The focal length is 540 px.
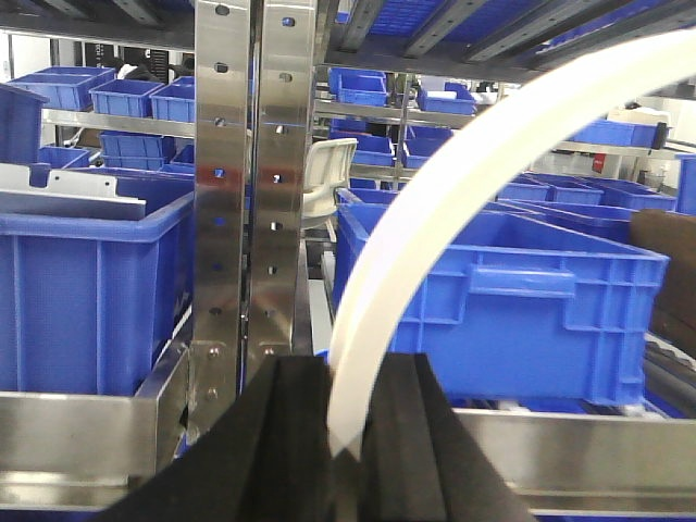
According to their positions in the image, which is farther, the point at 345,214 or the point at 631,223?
the point at 631,223

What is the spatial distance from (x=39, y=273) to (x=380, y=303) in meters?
0.418

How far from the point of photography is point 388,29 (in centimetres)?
106.9

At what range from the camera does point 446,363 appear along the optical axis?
544 mm

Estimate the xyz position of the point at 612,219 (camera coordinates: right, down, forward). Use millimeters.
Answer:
(538, -38, 1042)

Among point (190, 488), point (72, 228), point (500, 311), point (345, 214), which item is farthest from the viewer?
point (345, 214)

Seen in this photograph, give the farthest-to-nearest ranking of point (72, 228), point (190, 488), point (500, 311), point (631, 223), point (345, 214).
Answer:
point (631, 223), point (345, 214), point (500, 311), point (72, 228), point (190, 488)

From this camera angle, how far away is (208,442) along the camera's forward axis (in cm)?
8.4

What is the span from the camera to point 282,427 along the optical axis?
0.303 ft

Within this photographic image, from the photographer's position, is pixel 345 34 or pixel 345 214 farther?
pixel 345 34

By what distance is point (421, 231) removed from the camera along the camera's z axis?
0.293ft

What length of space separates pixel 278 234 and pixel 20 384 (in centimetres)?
25.6

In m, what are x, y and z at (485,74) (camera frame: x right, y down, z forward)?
(0.347, -0.376, 1.233)

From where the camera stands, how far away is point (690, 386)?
0.687 metres

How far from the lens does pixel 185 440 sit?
56.8cm

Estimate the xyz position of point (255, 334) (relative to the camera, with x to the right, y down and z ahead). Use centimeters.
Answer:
(-8.2, 10.0, 56.0)

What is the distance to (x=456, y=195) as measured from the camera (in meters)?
0.088

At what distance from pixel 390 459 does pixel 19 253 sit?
430mm

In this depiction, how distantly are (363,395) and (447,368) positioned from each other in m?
0.476

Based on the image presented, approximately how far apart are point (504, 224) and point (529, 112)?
2.909 ft

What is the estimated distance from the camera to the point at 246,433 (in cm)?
8.6

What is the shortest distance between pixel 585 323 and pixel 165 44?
0.981 m

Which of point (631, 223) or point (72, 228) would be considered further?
point (631, 223)
